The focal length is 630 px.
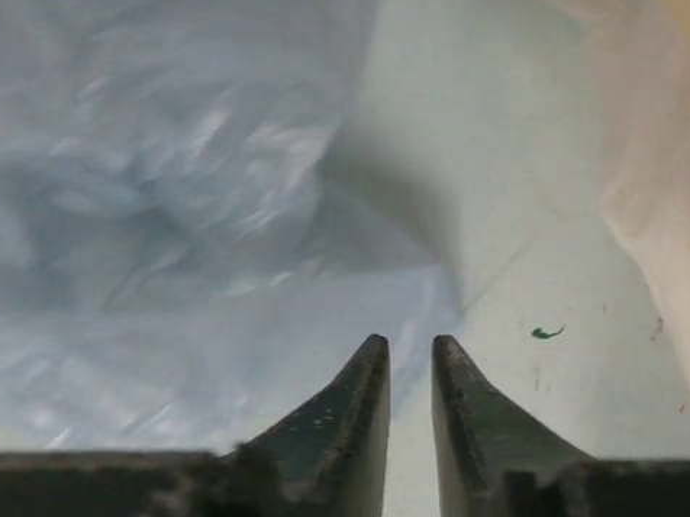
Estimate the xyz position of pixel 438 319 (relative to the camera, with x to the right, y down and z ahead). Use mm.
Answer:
(37, 24, 244)

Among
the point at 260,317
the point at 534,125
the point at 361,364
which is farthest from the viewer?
the point at 260,317

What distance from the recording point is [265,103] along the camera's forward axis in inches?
9.60

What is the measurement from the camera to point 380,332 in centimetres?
24.8

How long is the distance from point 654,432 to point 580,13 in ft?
0.528

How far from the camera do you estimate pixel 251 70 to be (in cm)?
24.3

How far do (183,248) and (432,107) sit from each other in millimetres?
112

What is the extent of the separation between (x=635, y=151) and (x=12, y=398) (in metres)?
0.259

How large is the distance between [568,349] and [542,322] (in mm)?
15

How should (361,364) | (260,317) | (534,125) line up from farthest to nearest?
1. (260,317)
2. (534,125)
3. (361,364)

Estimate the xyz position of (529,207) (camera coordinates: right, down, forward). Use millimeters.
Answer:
(71, -19, 233)

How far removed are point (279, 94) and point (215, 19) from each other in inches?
1.44

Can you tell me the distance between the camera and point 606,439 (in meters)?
0.239

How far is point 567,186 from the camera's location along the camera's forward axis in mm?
230

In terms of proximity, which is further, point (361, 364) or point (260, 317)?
point (260, 317)

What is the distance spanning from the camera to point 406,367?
24.8cm

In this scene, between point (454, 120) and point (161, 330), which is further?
point (161, 330)

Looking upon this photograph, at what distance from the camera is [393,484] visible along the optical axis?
0.254 m

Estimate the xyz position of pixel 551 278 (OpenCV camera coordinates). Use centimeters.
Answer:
(8.0, 0.8, 23.5)

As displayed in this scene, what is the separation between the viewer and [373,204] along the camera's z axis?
24.2cm

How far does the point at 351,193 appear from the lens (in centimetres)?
24.3

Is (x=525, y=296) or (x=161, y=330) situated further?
(x=161, y=330)

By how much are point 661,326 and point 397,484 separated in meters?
0.123
